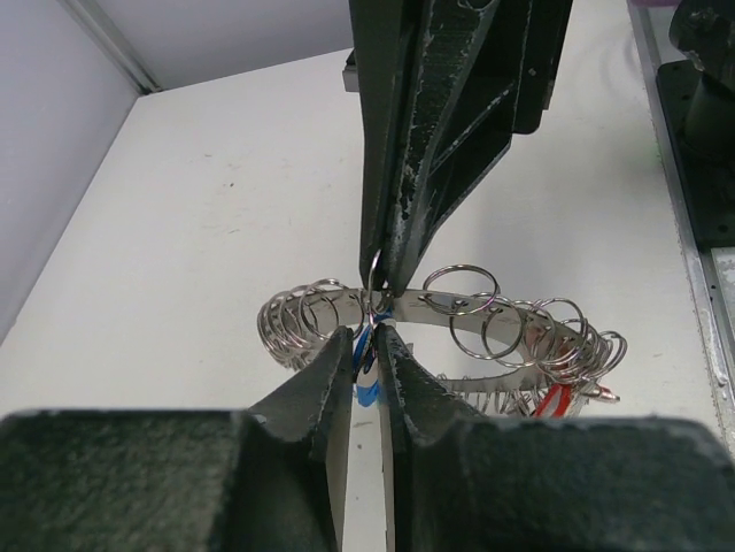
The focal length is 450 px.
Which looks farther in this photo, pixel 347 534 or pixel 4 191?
pixel 4 191

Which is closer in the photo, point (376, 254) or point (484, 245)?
point (376, 254)

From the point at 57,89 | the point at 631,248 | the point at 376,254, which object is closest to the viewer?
the point at 376,254

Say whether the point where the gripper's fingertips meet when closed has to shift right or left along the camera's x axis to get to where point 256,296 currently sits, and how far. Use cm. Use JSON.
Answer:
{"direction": "left", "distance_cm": 10.8}

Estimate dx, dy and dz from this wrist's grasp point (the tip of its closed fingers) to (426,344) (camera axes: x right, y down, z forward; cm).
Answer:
(4.7, 3.3, 20.9)

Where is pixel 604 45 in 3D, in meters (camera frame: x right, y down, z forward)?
(0.242, -0.240, 0.456)

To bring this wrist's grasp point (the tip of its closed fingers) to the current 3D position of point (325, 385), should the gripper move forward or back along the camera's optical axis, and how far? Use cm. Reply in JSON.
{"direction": "back", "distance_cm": 5.7}

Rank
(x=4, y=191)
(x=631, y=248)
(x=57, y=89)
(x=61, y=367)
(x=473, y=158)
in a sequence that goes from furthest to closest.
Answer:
1. (x=57, y=89)
2. (x=4, y=191)
3. (x=61, y=367)
4. (x=631, y=248)
5. (x=473, y=158)

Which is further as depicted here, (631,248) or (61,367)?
(61,367)

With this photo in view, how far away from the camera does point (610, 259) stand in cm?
34.6

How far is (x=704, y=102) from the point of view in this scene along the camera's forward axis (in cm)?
32.8

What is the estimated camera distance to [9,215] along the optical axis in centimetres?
55.3

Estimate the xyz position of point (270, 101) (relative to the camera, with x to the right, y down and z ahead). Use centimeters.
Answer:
(-12.9, -23.6, 59.2)

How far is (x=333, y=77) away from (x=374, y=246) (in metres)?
0.51

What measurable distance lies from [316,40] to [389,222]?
24.77 inches

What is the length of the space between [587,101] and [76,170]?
0.66 metres

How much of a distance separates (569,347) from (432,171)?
0.260 ft

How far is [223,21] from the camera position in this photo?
0.65 m

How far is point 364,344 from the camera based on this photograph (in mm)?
145

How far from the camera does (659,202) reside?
0.35 metres

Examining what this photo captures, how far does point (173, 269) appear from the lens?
1.615 feet

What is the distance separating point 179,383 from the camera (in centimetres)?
41.5

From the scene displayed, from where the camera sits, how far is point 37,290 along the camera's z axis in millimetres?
550

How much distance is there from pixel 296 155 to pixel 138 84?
1.397ft

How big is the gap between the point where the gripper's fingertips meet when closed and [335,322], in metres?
0.02

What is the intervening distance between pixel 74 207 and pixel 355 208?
1.416 feet

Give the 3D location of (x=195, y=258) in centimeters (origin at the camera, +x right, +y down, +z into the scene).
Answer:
(-18.8, -2.4, 49.0)
